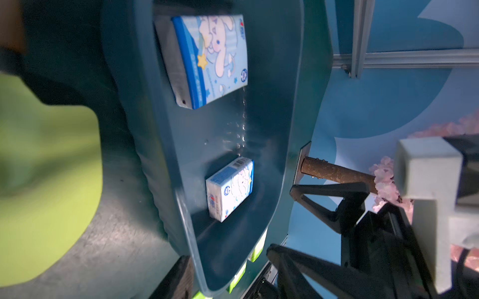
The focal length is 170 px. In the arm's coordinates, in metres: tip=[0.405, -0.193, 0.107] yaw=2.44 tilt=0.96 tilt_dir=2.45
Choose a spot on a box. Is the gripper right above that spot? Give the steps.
Box: at (230, 184)
Where the gripper would land: (146, 192)
Gap right in the image ~ 0.079 m
Gap up in the image ~ -0.024 m (measured parallel to the ground, though from here the point appears above the landing spot)
Image right, in the arm's axes = (cos(yaw), sin(yaw)) = (cos(2.44), sin(2.44)) = (-0.764, 0.645)
Image up, in the arm's axes = (-sin(yaw), cos(yaw)) = (-0.645, -0.764)
Move = gap right * image right + gap up * image up = 0.079 * (-0.764, 0.645) + (-0.024) * (-0.645, -0.764) = (-0.045, 0.069) m
Goal = tip + move = (0.405, -0.193) + (-0.045, 0.069) = (0.360, -0.124) m
Length of the move = sqrt((-0.045)**2 + 0.069**2) = 0.082 m
Lined up (within 0.02 m)? 0.082 >= 0.02, so no
